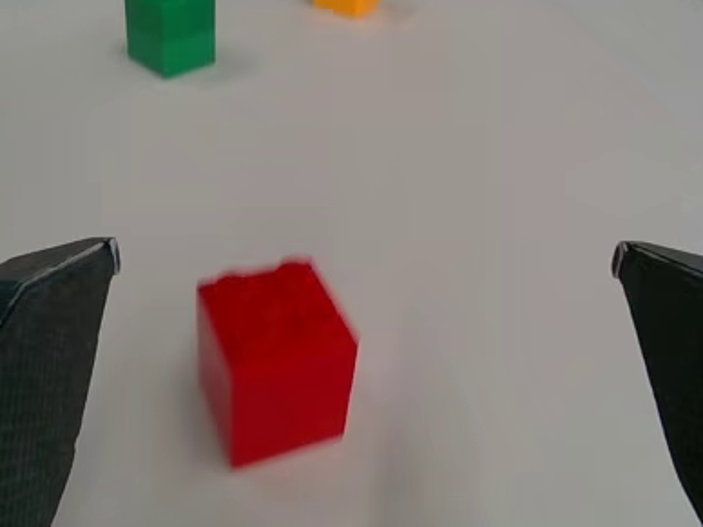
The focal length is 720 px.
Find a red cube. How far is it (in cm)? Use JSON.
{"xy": [274, 363], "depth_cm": 16.2}
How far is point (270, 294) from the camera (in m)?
0.177
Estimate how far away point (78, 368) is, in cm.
8.6
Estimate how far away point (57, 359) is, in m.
0.080
